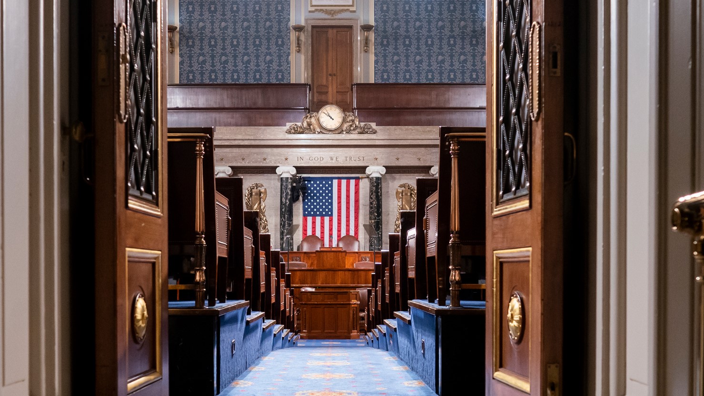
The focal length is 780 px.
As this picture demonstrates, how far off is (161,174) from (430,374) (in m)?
2.26

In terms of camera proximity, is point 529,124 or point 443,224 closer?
point 529,124

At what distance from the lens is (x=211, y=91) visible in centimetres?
1490

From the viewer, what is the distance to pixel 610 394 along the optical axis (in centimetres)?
185

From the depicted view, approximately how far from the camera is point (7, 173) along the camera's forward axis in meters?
1.63

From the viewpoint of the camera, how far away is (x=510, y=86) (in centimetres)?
245

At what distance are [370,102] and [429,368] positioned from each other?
11.2m

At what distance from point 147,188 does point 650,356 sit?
1488 mm

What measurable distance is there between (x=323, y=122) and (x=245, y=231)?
970 cm

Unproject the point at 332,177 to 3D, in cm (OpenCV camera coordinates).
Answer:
(-39, -41, 1520)

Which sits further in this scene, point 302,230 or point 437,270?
point 302,230

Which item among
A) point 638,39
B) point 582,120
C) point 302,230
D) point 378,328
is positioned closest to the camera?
point 638,39

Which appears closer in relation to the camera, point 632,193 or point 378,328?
point 632,193

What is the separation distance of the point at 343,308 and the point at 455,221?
7.25 metres

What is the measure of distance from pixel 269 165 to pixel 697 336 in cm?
1405

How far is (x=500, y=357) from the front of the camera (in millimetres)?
2419

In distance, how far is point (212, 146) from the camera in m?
4.15

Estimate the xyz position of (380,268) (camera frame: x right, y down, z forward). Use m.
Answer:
(0.34, 0.83, 9.27)

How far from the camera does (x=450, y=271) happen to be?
13.5 ft

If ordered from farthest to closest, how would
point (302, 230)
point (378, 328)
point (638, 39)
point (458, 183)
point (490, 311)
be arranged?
point (302, 230)
point (378, 328)
point (458, 183)
point (490, 311)
point (638, 39)

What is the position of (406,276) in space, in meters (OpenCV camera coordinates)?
(0.44, 0.64, 6.42)

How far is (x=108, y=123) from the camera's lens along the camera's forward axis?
6.44 ft

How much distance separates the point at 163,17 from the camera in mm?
2584
